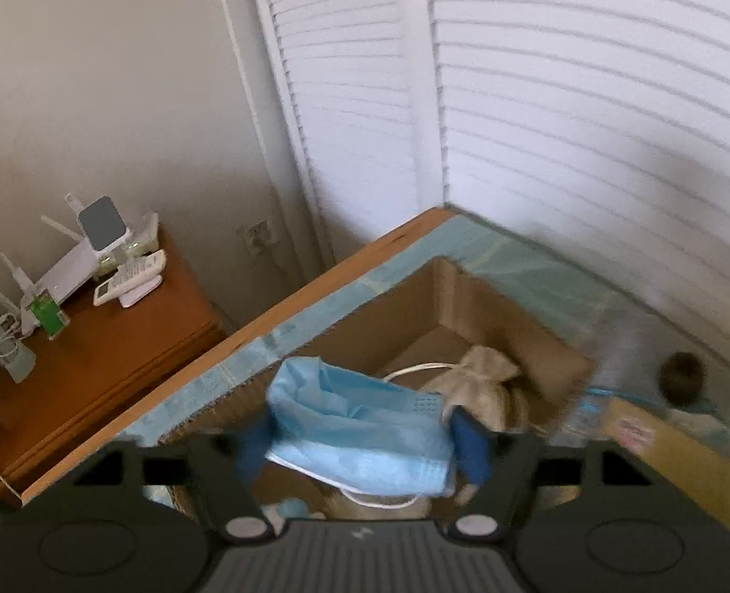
Input: Please report the distance between the lens and the open cardboard box at (419,303).
Output: 282 mm from the camera.
Input: Give me the range from the camera to the cluttered wooden nightstand at (104,345).
Output: 458 mm.
Input: which is nearer, the spot at (52,332) or the light blue face mask at (361,429)
Output: Pretty sure it's the light blue face mask at (361,429).
Input: The spot at (152,384) or the spot at (617,417): which one is nearer the camera?
Output: Should be the spot at (617,417).
Input: the spot at (232,401) further from lens than the spot at (600,345)
Output: no
Input: Distance between the light blue face mask at (361,429) and the cluttered wooden nightstand at (104,345) please
Output: roughly 491 mm
Input: Estimate how far from the lens the spot at (410,314) is.
Output: Maybe 282 mm.
Input: What's the distance from my viewpoint to the spot at (273,90)?
Output: Its depth is about 739 mm.
